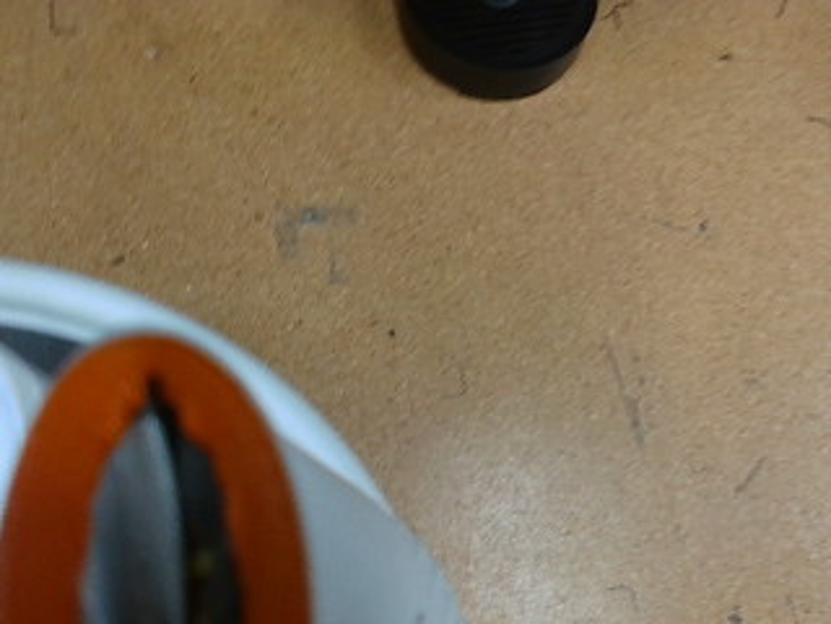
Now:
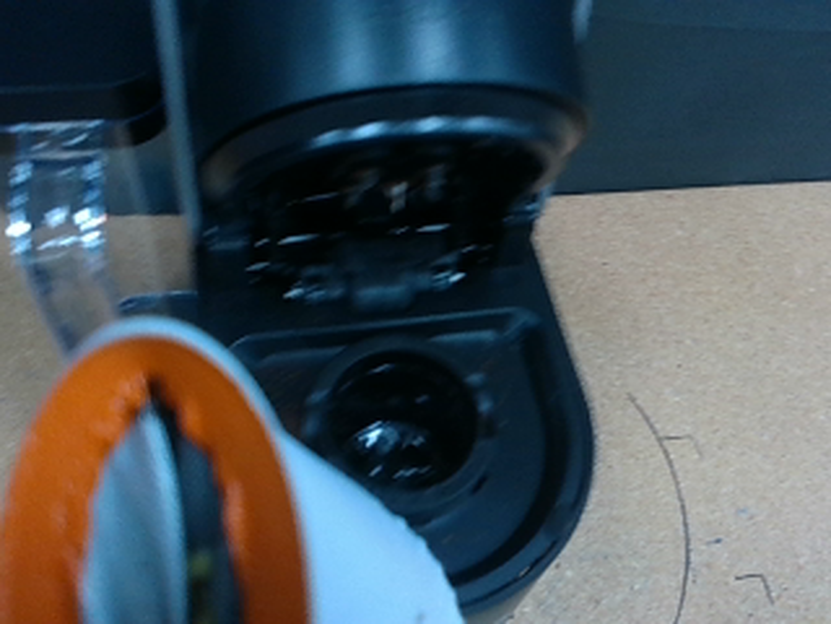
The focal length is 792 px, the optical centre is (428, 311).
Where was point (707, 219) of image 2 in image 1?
out of view
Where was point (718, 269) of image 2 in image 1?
out of view
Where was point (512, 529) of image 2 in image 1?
out of view
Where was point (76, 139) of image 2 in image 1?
out of view
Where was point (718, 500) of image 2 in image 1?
out of view
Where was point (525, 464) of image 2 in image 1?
out of view
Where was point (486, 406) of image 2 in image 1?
out of view
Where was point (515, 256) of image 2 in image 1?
out of view
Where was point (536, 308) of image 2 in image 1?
out of view
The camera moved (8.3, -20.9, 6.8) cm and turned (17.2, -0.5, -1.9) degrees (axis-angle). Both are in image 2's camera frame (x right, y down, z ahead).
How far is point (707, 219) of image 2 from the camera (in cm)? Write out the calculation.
In image 1: out of view, so can't triangulate
Depth by eye ≈ 67.7 cm
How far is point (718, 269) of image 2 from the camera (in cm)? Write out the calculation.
In image 1: out of view, so can't triangulate
Depth by eye ≈ 64.7 cm
